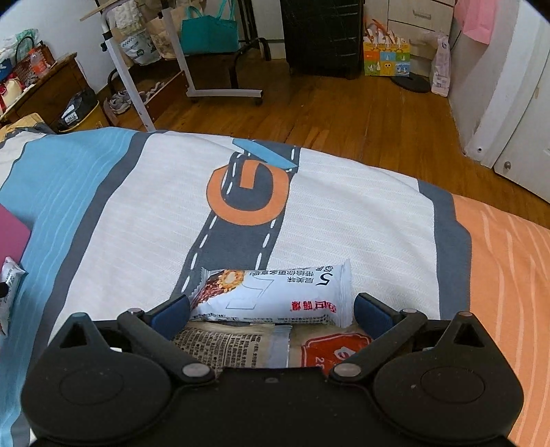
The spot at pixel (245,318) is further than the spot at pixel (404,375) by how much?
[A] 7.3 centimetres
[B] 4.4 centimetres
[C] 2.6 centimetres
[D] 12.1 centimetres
A
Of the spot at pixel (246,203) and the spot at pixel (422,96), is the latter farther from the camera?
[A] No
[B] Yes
B
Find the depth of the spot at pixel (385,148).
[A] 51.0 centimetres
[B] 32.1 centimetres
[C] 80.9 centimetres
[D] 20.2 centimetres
C
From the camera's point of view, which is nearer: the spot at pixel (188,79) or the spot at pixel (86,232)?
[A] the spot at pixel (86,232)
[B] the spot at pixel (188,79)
A
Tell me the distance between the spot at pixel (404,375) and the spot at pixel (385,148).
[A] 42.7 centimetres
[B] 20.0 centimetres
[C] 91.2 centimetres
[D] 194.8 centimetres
C
